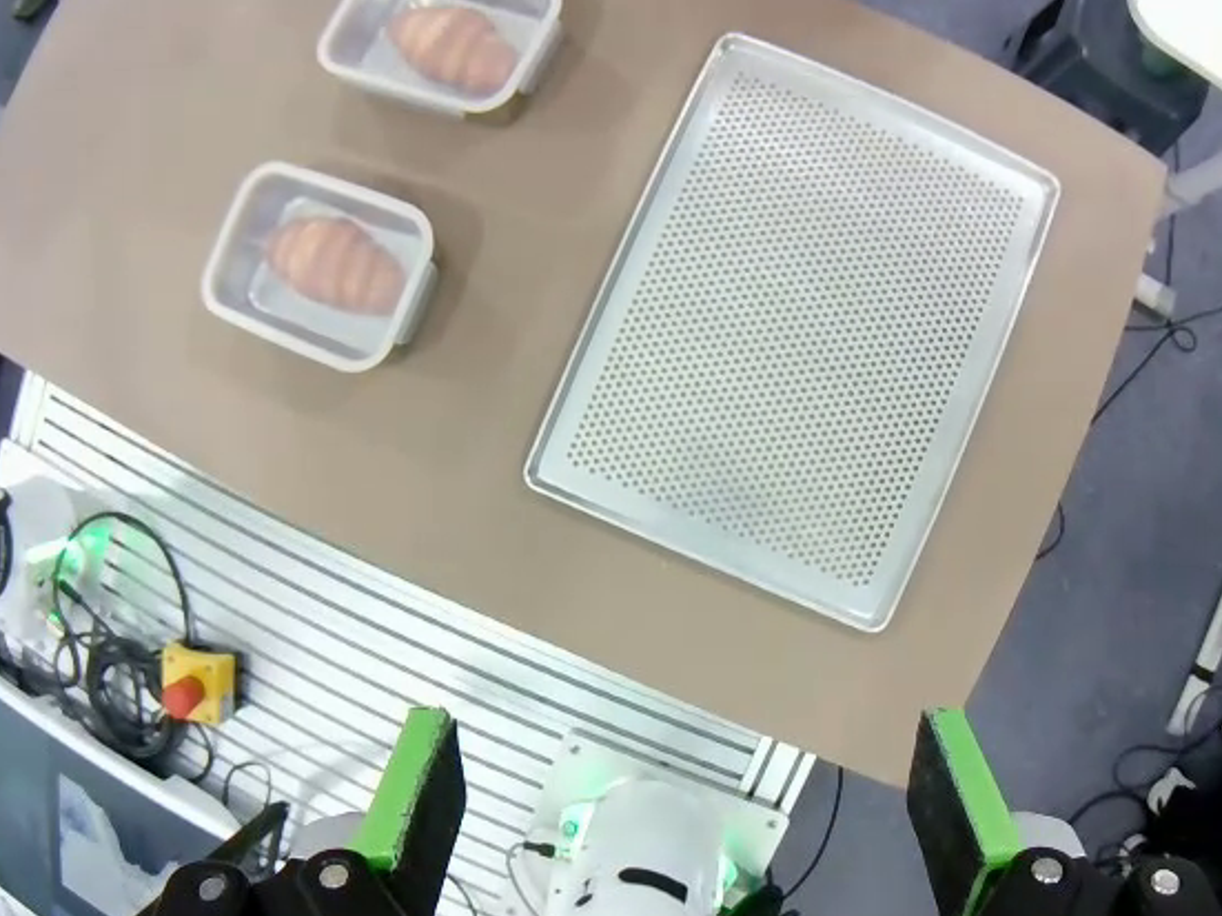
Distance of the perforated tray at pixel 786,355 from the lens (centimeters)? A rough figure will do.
Roughly 61 cm.
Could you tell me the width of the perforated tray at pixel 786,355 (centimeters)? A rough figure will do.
Around 31 cm, I'd say.
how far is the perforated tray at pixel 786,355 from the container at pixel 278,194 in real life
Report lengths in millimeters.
That's roughly 445 mm.
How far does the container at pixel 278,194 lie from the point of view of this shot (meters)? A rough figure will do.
About 0.58 m from the camera.
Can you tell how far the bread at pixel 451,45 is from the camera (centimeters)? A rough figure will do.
It's about 56 cm away.
